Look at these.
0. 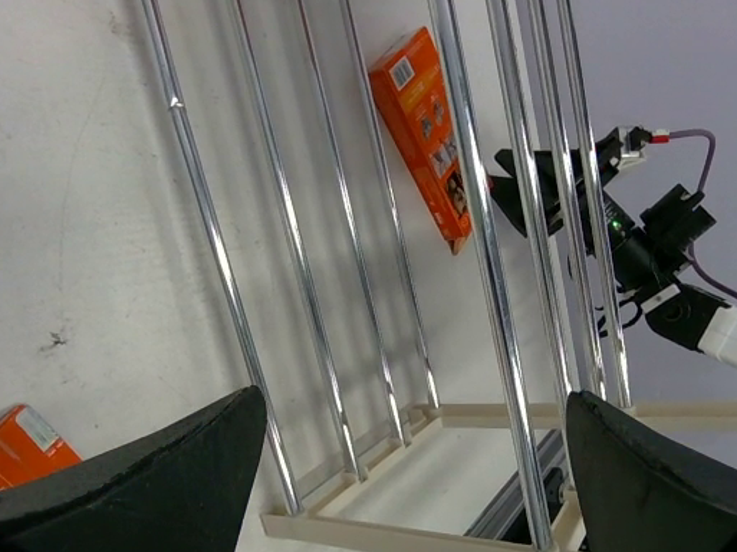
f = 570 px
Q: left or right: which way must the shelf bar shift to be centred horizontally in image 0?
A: right
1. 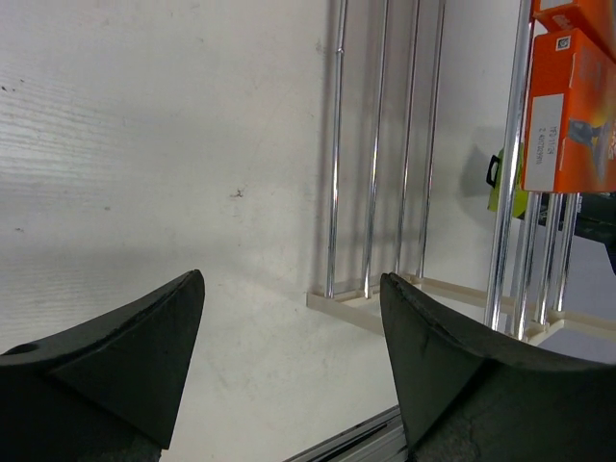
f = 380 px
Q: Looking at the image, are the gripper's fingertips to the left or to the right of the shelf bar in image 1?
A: left
